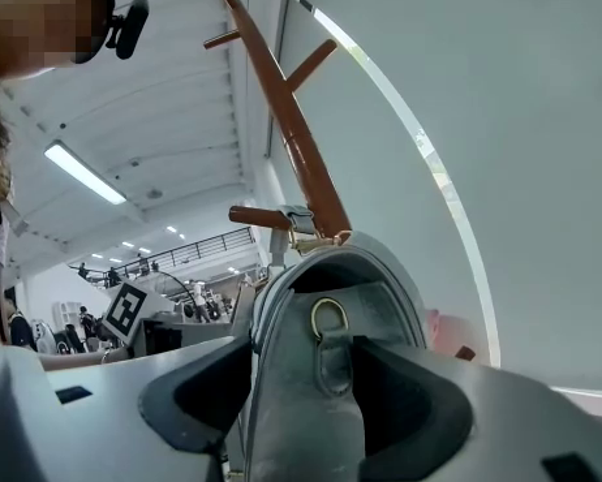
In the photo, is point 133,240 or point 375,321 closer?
point 375,321

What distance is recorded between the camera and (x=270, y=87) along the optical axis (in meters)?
0.199

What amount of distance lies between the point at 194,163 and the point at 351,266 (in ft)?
9.371

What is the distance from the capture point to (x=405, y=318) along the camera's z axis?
0.294 feet

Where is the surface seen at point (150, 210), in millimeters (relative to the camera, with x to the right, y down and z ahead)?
(-2497, -513, 2786)

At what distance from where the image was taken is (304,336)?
8.9cm

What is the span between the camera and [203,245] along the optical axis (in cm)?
301.5

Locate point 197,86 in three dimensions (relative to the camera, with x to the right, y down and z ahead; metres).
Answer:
(-0.924, -1.385, 1.376)

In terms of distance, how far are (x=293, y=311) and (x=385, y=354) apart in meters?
0.046

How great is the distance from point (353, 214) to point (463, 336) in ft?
2.237

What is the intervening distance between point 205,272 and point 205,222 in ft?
2.685

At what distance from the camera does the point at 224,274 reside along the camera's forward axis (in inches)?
117.28

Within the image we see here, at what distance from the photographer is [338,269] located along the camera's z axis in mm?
98

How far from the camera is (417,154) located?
500 millimetres

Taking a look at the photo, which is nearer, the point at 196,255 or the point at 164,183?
the point at 164,183

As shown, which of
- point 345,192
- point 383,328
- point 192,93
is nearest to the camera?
point 383,328

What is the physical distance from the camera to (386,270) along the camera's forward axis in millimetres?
95

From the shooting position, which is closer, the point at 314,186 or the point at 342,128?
the point at 314,186

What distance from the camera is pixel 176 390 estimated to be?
0.045 m

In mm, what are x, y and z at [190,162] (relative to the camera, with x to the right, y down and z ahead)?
(-1434, -1031, 2275)

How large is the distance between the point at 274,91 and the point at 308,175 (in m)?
0.120

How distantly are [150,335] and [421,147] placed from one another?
69.3cm

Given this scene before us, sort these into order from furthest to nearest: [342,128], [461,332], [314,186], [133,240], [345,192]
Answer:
[133,240]
[345,192]
[342,128]
[461,332]
[314,186]
